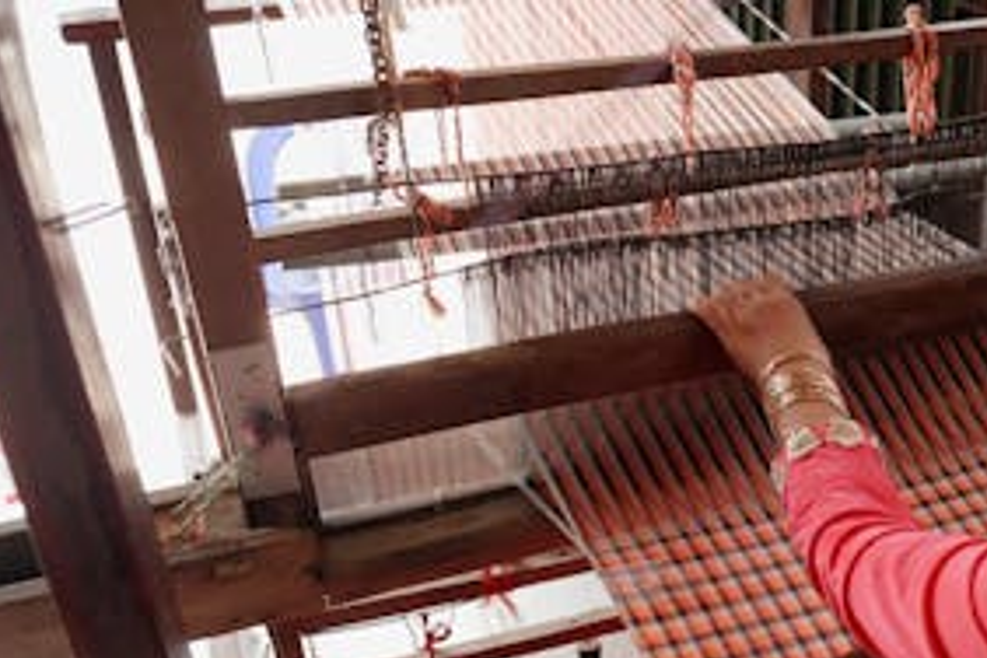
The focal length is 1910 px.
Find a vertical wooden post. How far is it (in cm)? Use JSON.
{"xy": [145, 229], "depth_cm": 280.5}
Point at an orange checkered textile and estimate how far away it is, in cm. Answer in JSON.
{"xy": [778, 628], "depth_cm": 183.1}
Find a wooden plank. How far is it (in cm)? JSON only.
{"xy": [698, 180], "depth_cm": 192.9}
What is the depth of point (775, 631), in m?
1.826
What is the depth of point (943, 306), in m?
2.034
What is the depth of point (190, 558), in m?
1.774
